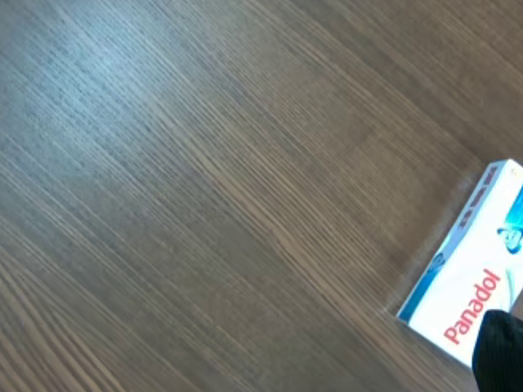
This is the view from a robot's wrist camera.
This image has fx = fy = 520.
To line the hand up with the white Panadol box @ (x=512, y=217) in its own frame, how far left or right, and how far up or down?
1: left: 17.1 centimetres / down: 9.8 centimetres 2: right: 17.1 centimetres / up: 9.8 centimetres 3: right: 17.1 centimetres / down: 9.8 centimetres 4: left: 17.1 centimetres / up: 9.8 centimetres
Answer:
3
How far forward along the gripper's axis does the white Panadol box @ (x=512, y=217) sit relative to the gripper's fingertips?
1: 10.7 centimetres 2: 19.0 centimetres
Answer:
2
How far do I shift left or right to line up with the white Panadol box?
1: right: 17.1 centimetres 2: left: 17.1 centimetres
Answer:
1
